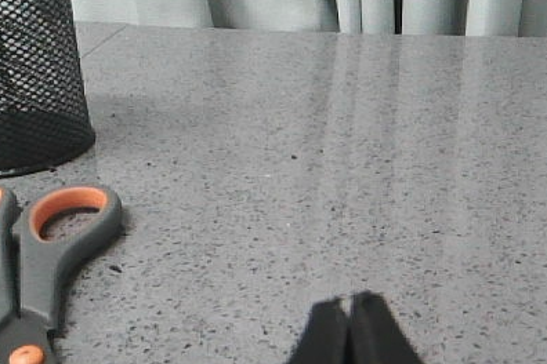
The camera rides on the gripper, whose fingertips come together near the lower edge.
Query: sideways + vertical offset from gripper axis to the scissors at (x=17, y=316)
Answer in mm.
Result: 116 left, 62 down
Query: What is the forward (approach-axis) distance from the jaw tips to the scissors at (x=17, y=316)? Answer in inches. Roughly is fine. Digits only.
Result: 4
